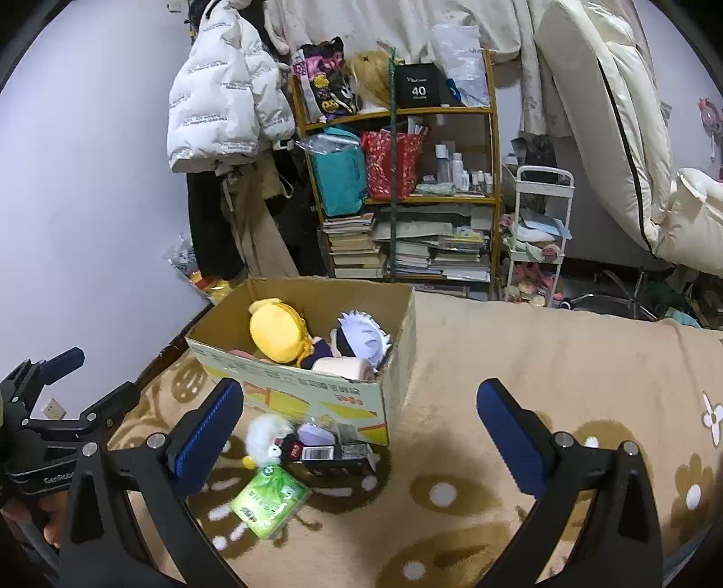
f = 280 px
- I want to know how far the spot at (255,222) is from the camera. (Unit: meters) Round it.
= 1.03
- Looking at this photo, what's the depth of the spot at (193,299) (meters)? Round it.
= 1.18
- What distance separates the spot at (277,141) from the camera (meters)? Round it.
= 0.83
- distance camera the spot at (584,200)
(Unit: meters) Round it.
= 0.90
